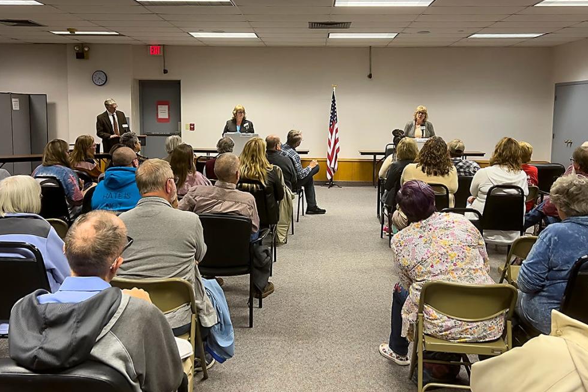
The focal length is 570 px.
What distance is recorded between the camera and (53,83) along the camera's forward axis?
13.0 meters

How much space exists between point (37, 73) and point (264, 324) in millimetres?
10921

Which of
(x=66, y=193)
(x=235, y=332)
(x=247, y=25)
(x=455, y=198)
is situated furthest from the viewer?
(x=247, y=25)

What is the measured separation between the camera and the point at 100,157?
8.50m

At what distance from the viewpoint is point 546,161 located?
12.6 meters

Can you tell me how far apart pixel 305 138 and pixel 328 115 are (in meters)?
0.74

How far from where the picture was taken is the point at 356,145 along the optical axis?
13.0 m

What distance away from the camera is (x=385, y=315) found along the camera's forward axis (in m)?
4.50

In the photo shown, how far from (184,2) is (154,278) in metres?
5.45

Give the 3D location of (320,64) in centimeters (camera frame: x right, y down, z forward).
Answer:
(58, -292, 1271)

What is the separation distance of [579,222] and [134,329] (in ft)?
7.43

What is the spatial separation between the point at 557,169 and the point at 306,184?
140 inches

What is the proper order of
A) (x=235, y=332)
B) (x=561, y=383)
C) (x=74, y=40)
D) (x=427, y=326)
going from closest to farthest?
(x=561, y=383) → (x=427, y=326) → (x=235, y=332) → (x=74, y=40)

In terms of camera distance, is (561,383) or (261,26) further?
(261,26)

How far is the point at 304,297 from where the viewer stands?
195 inches

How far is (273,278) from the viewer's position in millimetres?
5499

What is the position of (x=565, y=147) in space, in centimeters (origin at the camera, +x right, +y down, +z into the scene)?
(551, -99, 1168)

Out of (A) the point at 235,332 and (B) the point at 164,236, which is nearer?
(B) the point at 164,236

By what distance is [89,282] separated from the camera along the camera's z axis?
1764 mm

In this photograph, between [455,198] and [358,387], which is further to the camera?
[455,198]

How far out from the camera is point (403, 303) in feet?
10.7

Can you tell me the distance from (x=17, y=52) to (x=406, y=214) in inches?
482

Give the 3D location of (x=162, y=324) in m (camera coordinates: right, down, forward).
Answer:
(-0.41, 0.40, 1.79)
